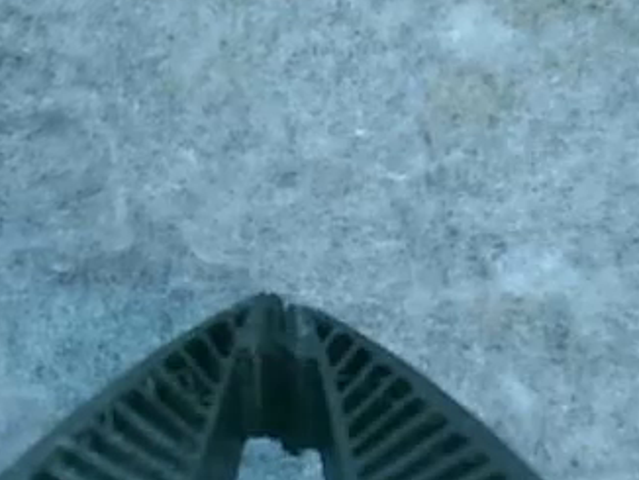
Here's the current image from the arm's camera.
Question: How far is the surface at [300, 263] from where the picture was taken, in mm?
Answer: 152 mm, roughly.

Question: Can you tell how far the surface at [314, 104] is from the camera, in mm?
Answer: Close to 157 mm.

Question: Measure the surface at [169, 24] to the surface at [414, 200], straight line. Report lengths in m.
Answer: Close to 0.058 m.

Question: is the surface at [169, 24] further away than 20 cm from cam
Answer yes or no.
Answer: No

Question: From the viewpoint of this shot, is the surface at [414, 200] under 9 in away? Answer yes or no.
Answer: Yes

